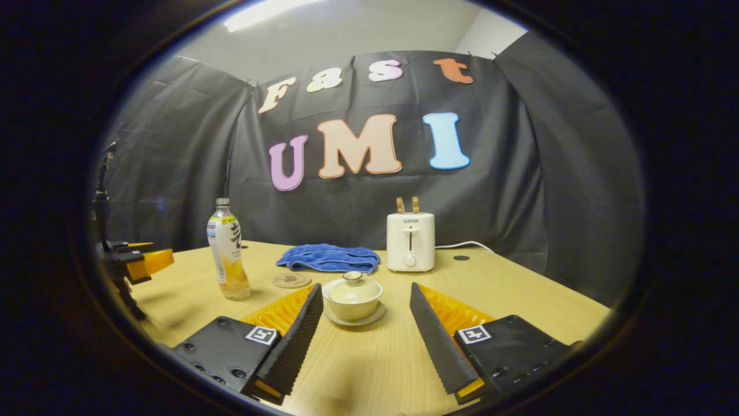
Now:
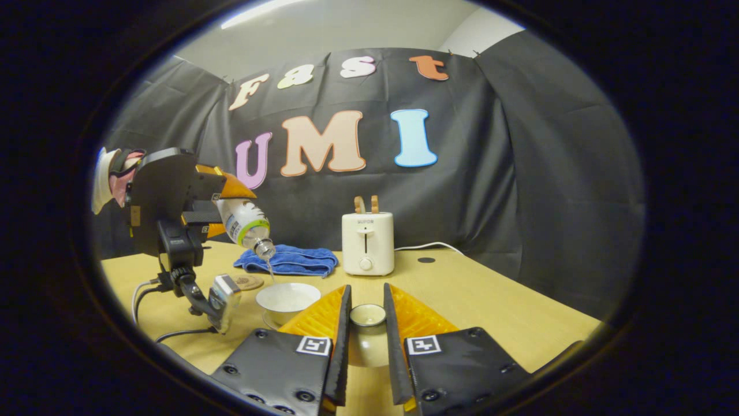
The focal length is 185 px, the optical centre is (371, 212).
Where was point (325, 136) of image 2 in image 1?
[361, 139]
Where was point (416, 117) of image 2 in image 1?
[447, 121]
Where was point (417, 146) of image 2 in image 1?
[450, 149]
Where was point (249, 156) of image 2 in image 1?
[284, 159]
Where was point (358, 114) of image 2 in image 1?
[391, 118]
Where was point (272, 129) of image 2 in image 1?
[307, 132]
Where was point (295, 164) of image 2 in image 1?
[333, 167]
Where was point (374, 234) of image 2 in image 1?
[418, 232]
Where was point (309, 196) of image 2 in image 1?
[347, 197]
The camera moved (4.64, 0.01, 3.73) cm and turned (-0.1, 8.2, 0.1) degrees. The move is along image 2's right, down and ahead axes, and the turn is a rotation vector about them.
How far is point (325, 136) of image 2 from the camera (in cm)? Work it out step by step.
Same point in image 1: (361, 139)
Lens distortion: too large to triangulate
Estimated depth ≈ 78.7 cm
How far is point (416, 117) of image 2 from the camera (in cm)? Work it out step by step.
Same point in image 1: (447, 121)
Lens distortion: too large to triangulate
Estimated depth ≈ 73.5 cm
